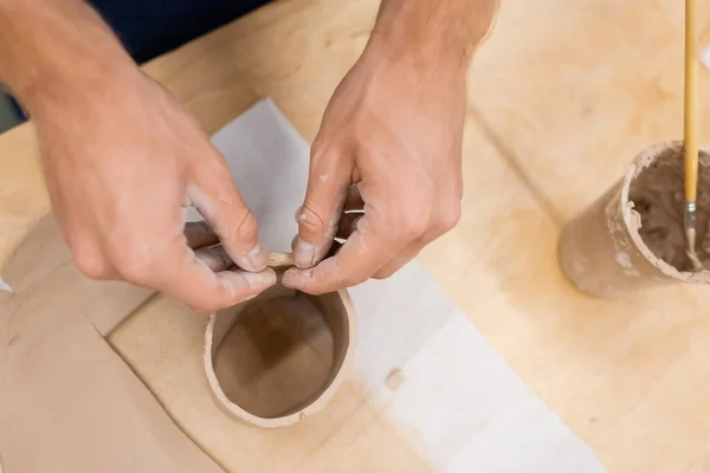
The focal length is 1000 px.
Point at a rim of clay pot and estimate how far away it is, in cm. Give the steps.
Location: (301, 410)
Endpoints: (217, 399), (353, 354)
Apparent size = √((353 − 217)² + (399 − 354)²) = 143 px
Actual size ≈ 8.3 cm
Depth = focal length × actual size ÷ apparent size = 1000 × 8.3 ÷ 143 = 58.0 cm
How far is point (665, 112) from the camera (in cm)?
71.9
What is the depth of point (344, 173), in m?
0.559
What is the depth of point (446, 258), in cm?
68.4
